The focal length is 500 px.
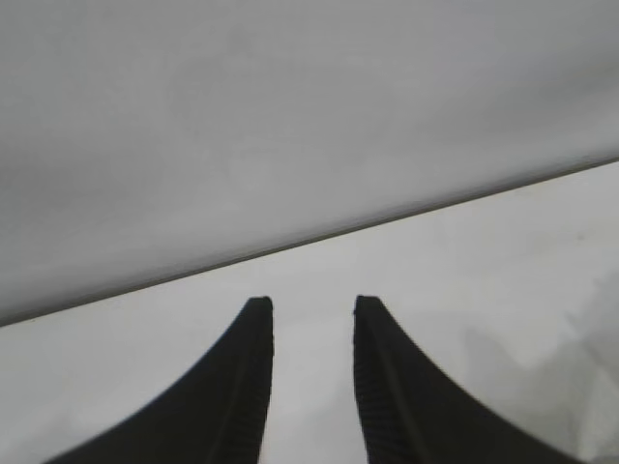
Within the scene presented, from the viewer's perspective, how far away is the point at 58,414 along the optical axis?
24.2 cm

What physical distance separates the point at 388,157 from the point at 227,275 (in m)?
0.123

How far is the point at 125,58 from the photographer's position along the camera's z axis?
19.8 cm

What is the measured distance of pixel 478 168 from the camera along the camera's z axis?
1.193 ft

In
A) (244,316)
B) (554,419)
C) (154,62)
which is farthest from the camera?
(554,419)

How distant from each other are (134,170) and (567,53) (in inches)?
9.93

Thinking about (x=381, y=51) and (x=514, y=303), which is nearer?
(x=381, y=51)

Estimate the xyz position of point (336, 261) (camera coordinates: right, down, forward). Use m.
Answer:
(0.013, 0.027, 0.318)

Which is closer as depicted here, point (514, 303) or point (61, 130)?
point (61, 130)

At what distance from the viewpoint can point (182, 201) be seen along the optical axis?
276 millimetres

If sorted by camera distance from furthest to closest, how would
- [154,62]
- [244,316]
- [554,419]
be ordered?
[554,419], [154,62], [244,316]

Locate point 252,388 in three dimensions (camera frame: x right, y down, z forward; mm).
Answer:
(-11, 29, 87)

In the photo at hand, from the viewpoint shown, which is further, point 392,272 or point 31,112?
point 392,272

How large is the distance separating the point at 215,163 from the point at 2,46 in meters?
0.106

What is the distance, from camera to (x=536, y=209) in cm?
37.3

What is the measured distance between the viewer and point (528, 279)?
333 millimetres

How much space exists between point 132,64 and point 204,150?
0.060m

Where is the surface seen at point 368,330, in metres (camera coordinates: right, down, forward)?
(0.011, 0.023, 0.102)

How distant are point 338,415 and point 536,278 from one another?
16.5 cm

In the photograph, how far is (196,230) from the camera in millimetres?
303

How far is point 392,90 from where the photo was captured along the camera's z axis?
265 millimetres

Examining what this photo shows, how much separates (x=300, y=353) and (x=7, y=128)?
0.584 ft

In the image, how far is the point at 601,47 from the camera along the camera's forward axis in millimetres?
304
